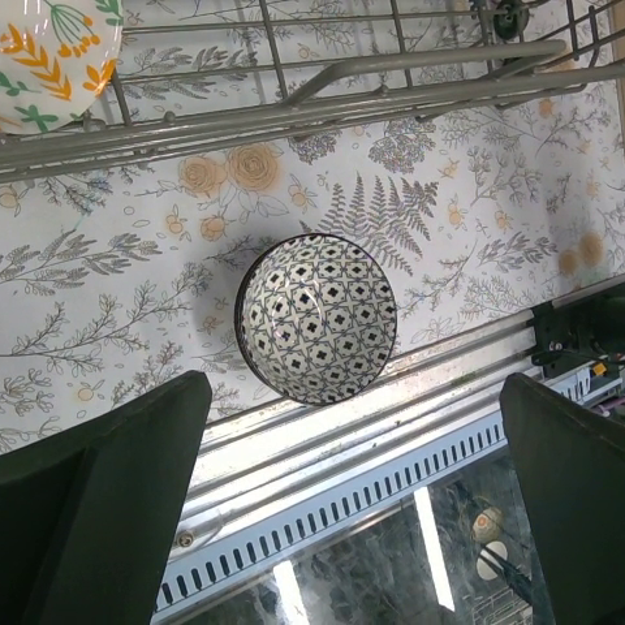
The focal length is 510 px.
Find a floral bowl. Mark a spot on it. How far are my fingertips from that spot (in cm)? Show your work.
Where the fingertips would meet: at (353, 383), depth ≈ 14.9 cm
Floral bowl: at (315, 300), depth ≈ 33.6 cm
Forward = object depth − fingertip depth = 33.6 − 14.9 = 18.7 cm
Right of the fingertips ≈ -3.0 cm
Down from the fingertips ≈ -3.1 cm
Straight-line distance = √(forward² + right² + down²) = √(18.7² + (-3.0)² + (-3.1)²) = 19.2 cm
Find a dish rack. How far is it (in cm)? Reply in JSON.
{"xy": [431, 90], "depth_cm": 27.4}
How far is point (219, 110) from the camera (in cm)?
36.9
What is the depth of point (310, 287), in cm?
33.4
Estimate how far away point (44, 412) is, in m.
0.330
